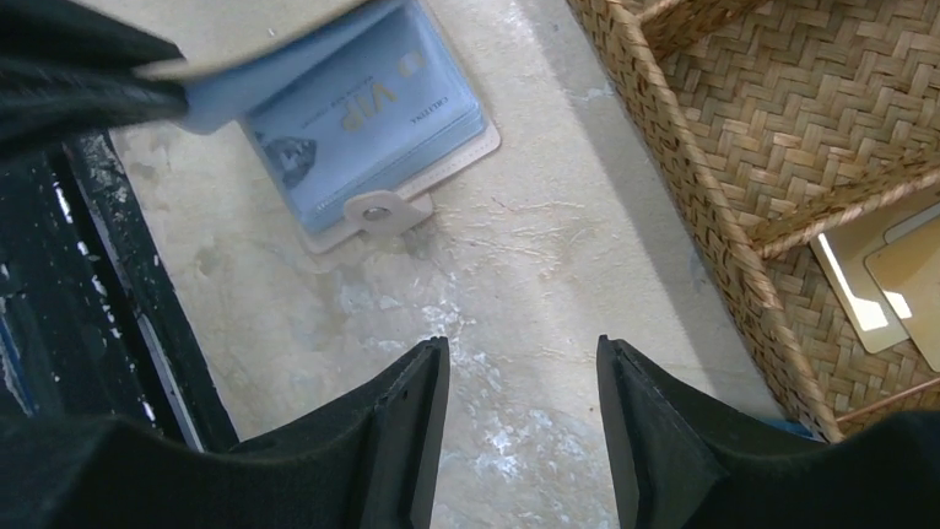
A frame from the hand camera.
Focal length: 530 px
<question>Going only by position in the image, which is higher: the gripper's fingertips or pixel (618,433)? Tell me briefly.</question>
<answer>The gripper's fingertips are higher in the image.</answer>
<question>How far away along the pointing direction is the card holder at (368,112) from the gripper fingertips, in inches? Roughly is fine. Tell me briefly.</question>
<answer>Around 5 inches forward.</answer>
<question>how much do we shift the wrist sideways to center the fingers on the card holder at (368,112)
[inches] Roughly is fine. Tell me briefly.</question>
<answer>3 inches to the left.</answer>
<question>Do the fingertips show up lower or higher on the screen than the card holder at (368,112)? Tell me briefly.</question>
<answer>The fingertips are lower in the image.</answer>
